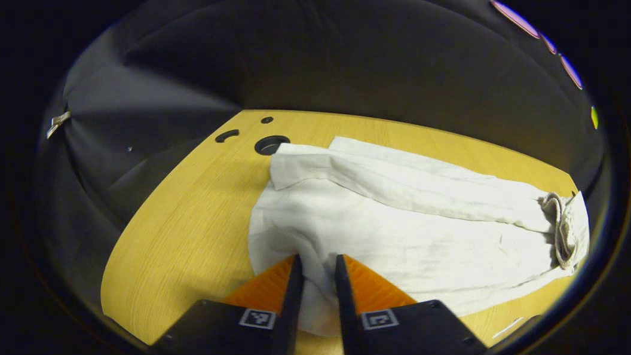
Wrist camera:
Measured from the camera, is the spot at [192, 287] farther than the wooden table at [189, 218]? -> no
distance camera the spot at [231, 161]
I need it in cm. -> 25.7 cm
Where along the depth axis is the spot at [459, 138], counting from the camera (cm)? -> 29.0 cm
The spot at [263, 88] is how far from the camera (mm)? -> 318 mm
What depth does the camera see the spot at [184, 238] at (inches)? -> 6.1 in
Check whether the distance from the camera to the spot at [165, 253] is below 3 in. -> no
